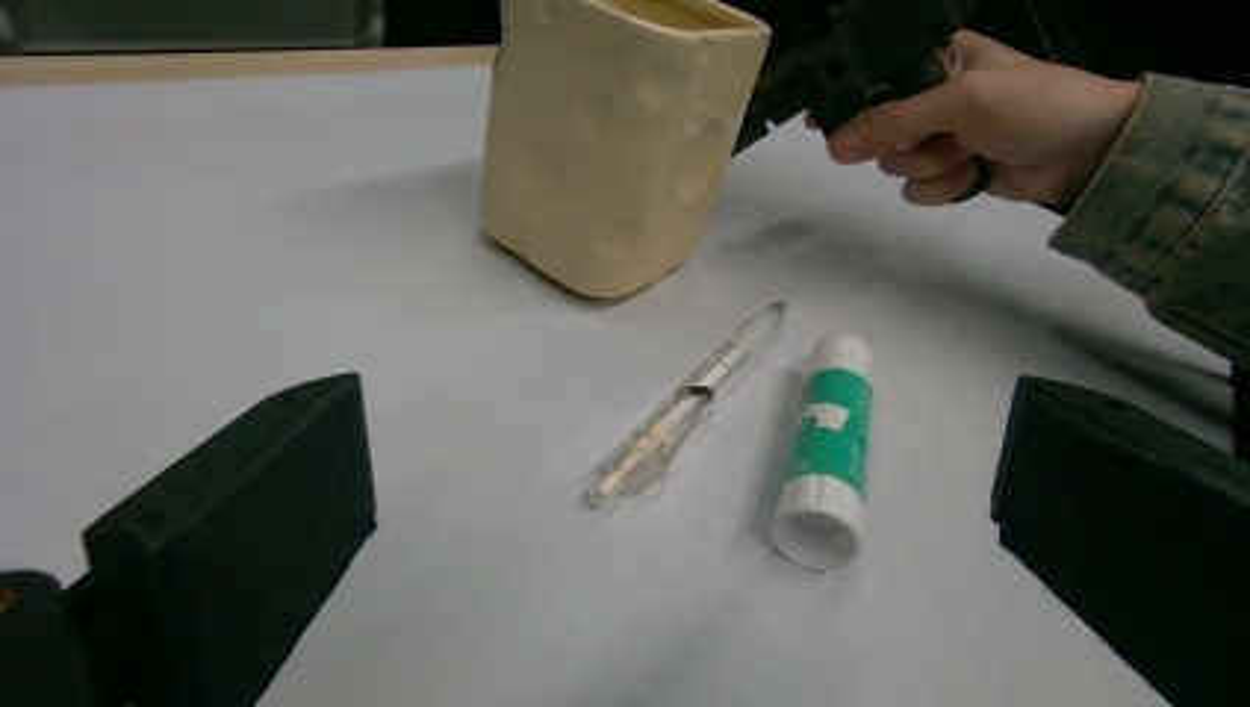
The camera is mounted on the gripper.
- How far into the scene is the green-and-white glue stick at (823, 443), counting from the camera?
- around 20 cm
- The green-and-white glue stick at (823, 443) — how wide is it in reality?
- around 2 cm
